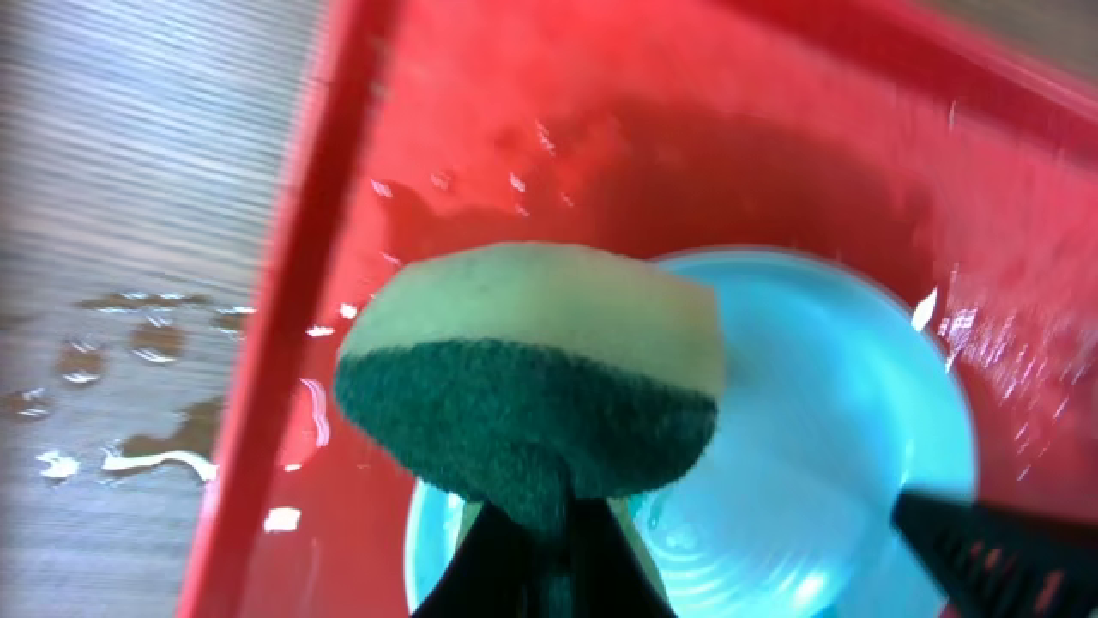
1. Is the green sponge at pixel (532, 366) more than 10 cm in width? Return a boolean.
False
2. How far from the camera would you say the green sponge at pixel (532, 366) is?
7.3 cm
